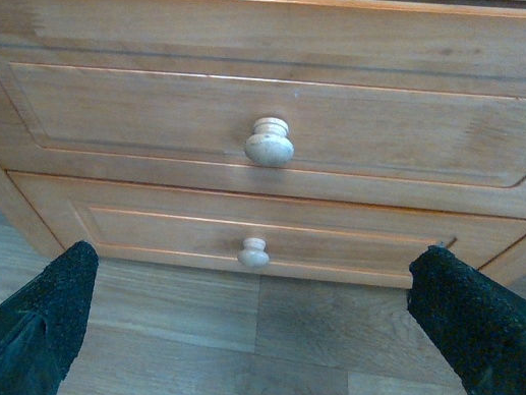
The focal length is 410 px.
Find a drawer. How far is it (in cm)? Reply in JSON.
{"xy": [320, 240], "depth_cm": 32.0}
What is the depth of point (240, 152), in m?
0.237
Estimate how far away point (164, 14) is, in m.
0.168
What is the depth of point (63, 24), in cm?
17.9
